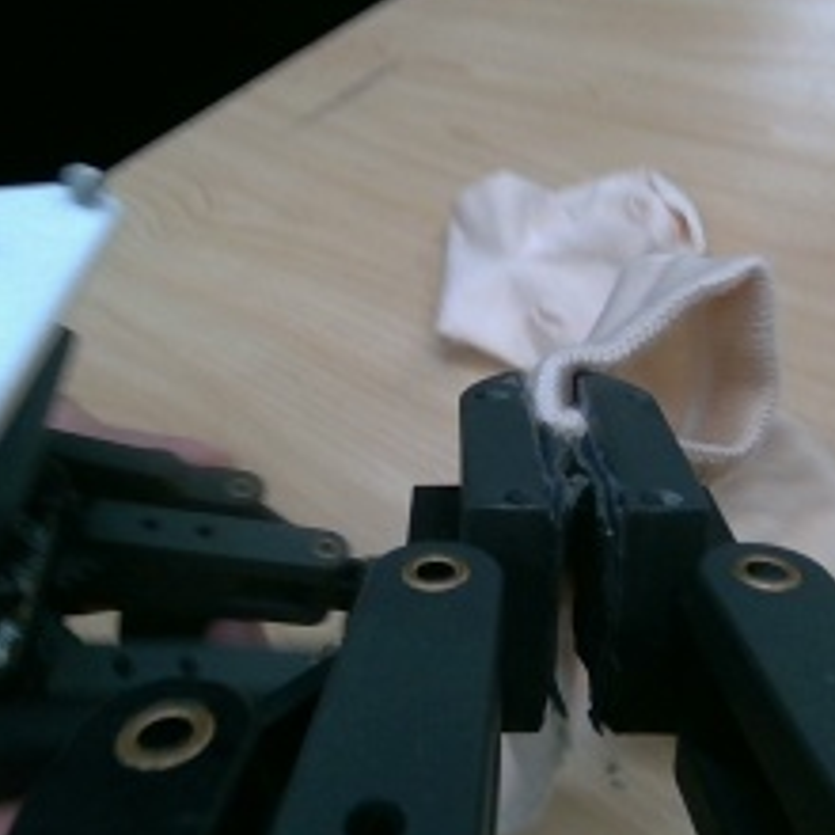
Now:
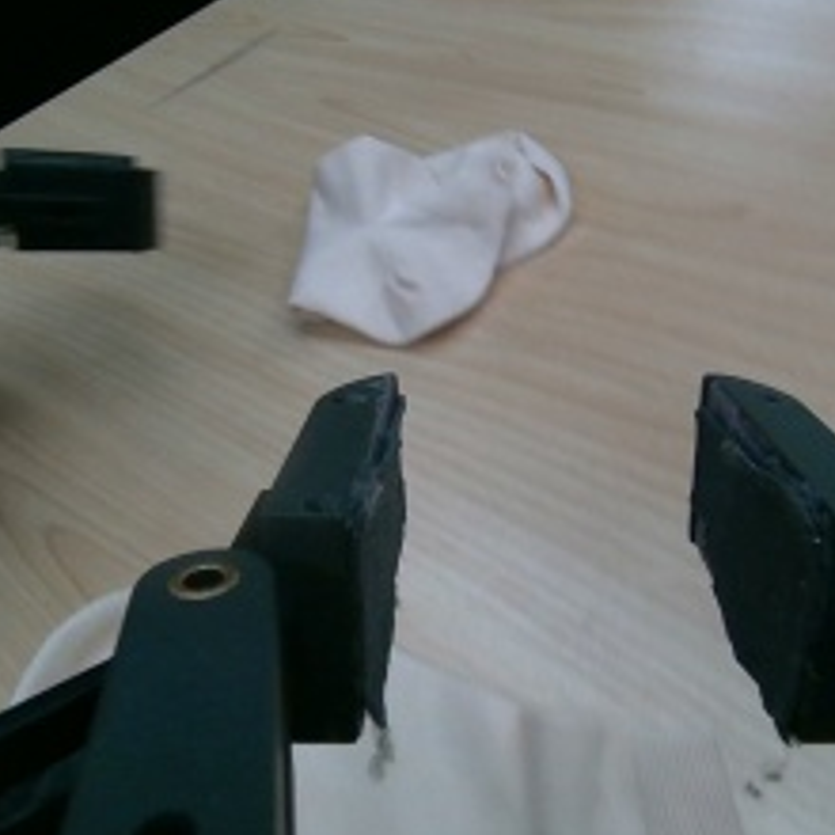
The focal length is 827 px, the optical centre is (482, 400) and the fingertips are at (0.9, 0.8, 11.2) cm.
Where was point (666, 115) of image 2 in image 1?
[792, 156]
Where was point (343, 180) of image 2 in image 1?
[484, 214]
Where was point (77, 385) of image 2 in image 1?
[231, 398]
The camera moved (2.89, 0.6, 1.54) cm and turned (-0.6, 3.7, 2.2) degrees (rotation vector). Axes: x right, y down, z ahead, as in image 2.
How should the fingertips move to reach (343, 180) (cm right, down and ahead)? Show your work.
In image 1: (484, 214)
Lens distortion: small
Corrected for the turn = (484, 214) rotated by (0.6, -3.7, -2.2) degrees = (423, 206)
Disparity in x = 423 - 343 = 80 px
Pixels from centre = 423 - 482 = -59 px
Depth = (focal length * move right - pixels from centre * move ahead) / disparity = (827 * 2.89 - (-59) * 1.54) / 80 = (2390.03 - (-90.86)) / 80 = 2480.89 / 80 = 31.0 cm
Right of the camera = (x - centre x) * depth / focal length = (343 - 482) * 31.0 / 827 = -5.2 cm
Down from the camera = (y - centre y) * depth / focal length = (180 - 400) * 31.0 / 827 = -8.2 cm
From the fingertips = (right, down, depth) - fingertips = (-5.2, -8.2, 31.0) - (0.9, 0.8, 11.2) = (-6.1, -9.0, 19.8) cm
Would closing now pinch that exact spot? no
